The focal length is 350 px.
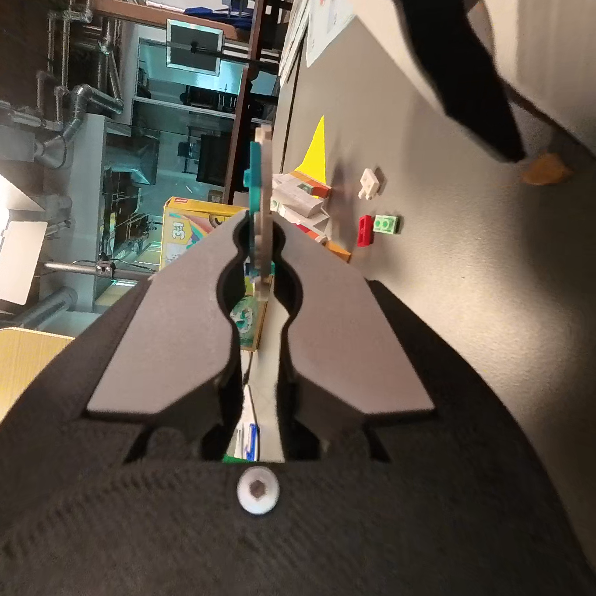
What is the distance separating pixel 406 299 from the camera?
153mm

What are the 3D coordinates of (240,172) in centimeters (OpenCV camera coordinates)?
(-45.0, -98.0, 249.8)

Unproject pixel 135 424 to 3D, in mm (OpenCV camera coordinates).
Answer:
(-29, 21, 64)

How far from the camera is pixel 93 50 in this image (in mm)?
4176

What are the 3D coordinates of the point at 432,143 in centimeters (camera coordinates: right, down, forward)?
(5.3, -6.4, 14.0)

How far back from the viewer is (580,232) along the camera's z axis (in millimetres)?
86

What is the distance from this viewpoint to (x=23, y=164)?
3.686 metres

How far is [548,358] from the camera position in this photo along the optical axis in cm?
9.3

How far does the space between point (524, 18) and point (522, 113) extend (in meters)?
0.052

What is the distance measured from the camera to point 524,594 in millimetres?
50

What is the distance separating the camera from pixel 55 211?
410.7 centimetres

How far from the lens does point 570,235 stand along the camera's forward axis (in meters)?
0.088

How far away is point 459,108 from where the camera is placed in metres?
0.087
